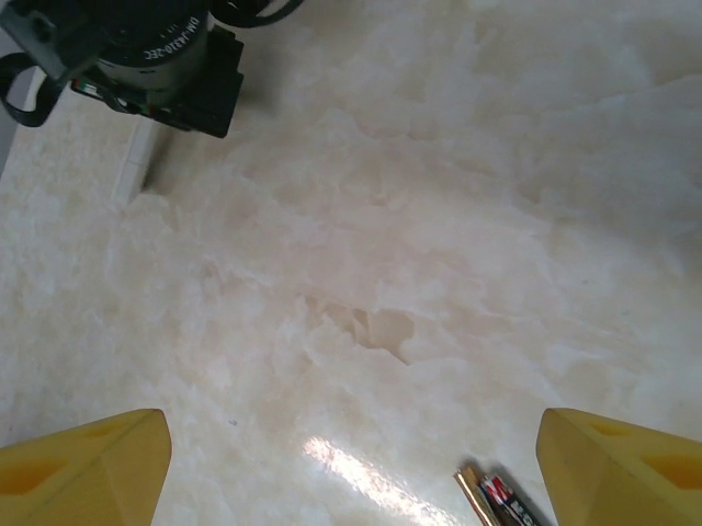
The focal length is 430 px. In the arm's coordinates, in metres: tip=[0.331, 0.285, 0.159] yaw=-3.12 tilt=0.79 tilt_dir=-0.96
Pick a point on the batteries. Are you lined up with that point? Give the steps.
Batteries: pixel (494, 494)
Where the gripper would land, going straight down: (491, 380)
Offset right in the picture ≈ 0.000 m
Offset up in the picture ≈ -0.052 m
Picture right, in the arm's axes = (cos(yaw), sin(yaw)) = (cos(-3.12), sin(-3.12)) = (-1.000, -0.022)
Picture up, in the arm's axes = (-sin(yaw), cos(yaw)) = (0.022, -1.000)
Move = offset right * picture right + offset up * picture up = 0.000 * (-1.000, -0.022) + (-0.052) * (0.022, -1.000) = (-0.001, 0.052) m
Goal = tip + move = (0.331, 0.285) + (-0.001, 0.052) = (0.330, 0.337) m
Distance to move = sqrt((-0.001)^2 + 0.052^2) = 0.052 m
Lined up (within 0.02 m)? 0.052 >= 0.02, so no
